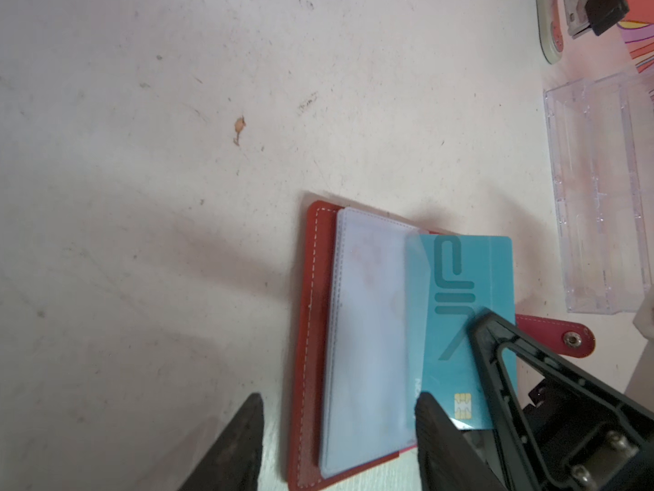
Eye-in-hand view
Operator: Range to the spot at pixel column 437, row 374?
Robot: 146 mm.
Operator: Range to the spot at pixel column 631, row 207?
Robot: 270 mm.
Operator: Range to the spot at pixel column 307, row 474?
Robot: 116 mm.
Operator: Range to the spot at pixel column 380, row 431?
Robot: 130 mm.
Operator: Range to the spot at pixel column 110, row 113?
Robot: 94 mm.
Operator: Range to the spot at pixel column 117, row 55?
Robot: 96 mm.
Operator: Camera distance of the spot at pixel column 573, row 292?
Robot: 274 mm.
